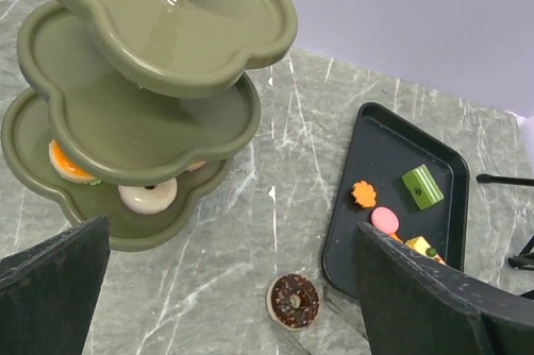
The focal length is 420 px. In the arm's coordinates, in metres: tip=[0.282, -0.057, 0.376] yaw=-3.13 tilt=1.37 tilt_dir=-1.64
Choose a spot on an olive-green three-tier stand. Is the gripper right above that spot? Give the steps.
Olive-green three-tier stand: pixel (134, 62)
Where the gripper would land: (109, 333)
Gap right in the image: about -0.037 m (measured parallel to the ground, though from here the point appears right of the landing spot)
Gap up in the image: about 0.138 m
Image right, in the arm's axes = (cos(yaw), sin(yaw)) = (cos(-3.13), sin(-3.13)) = (-1.000, -0.012)
Image up, in the arm's axes = (-sin(yaw), cos(yaw)) = (0.012, -1.000)
Move = gap right * image right + gap up * image up = -0.037 * (-1.000, -0.012) + 0.138 * (0.012, -1.000) = (0.039, -0.138) m
Goal = tip + move = (0.282, -0.057) + (0.039, -0.138) = (0.321, -0.195) m
Length of the move = sqrt(0.039^2 + (-0.138)^2) = 0.143 m
Lined up (within 0.02 m)? 0.143 >= 0.02, so no
